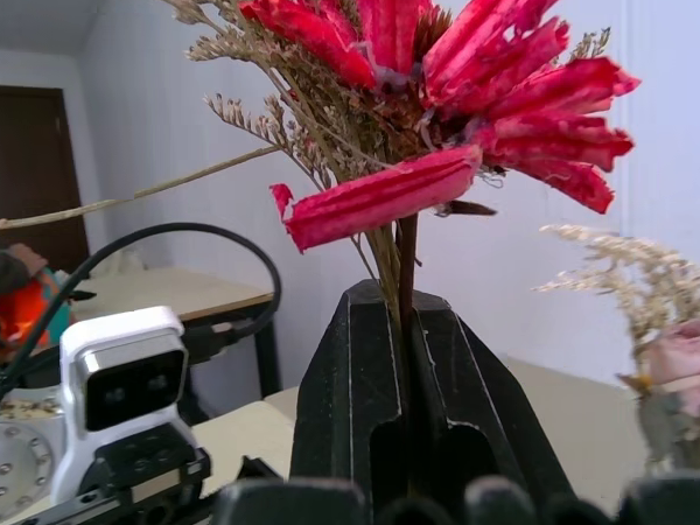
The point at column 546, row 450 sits 6 cm from the camera.
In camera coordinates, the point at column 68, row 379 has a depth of 19 cm.
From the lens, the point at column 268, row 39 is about 8 cm away.
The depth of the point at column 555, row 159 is 7 cm.
